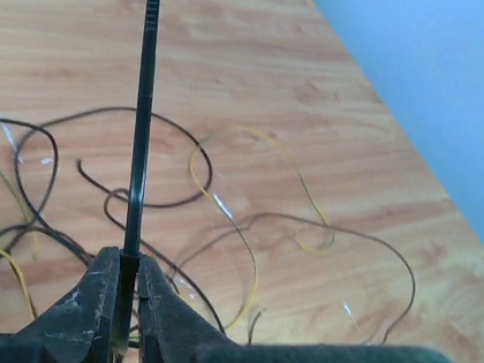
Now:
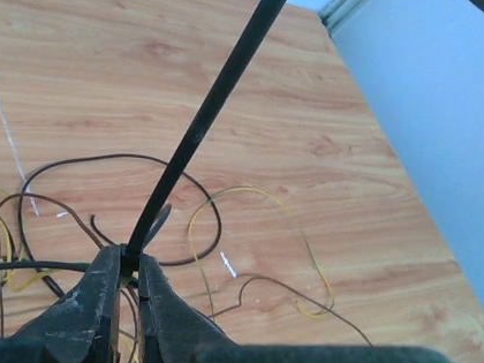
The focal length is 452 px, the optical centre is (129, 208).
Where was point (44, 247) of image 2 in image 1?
[30, 192]
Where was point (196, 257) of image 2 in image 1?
[190, 199]
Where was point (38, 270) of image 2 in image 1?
[28, 214]
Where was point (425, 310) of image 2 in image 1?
[425, 246]
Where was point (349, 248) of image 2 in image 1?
[344, 189]
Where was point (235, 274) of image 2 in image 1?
[231, 215]
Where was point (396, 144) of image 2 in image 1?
[382, 93]
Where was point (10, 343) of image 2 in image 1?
on the gripper
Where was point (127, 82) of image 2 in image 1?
[104, 34]
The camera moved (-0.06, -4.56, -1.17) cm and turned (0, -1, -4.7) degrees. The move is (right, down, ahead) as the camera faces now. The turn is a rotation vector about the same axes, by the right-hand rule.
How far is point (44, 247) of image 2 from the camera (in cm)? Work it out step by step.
Same point in image 1: (30, 192)
Lens distortion: small
Corrected for the turn = (30, 192) rotated by (0, 1, 4.7) degrees = (40, 184)
Disparity in y = 184 - 247 = -63 px
Pixels from centre = 184 - 208 = -24 px
Depth = (focal length * move down - pixels from centre * move ahead) / disparity = (452 * (-4.56) - (-24) * (-1.17)) / (-63) = (-2061.12 - 28.08) / (-63) = -2089.2 / (-63) = 33.2 cm
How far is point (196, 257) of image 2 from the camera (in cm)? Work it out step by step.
Same point in image 1: (190, 199)
Lens distortion: small
Corrected for the turn = (190, 199) rotated by (0, 1, 4.7) degrees = (199, 204)
Disparity in y = 204 - 257 = -53 px
Pixels from centre = 204 - 208 = -4 px
Depth = (focal length * move down - pixels from centre * move ahead) / disparity = (452 * (-4.56) - (-4) * (-1.17)) / (-53) = (-2061.12 - 4.68) / (-53) = -2065.8 / (-53) = 39.0 cm
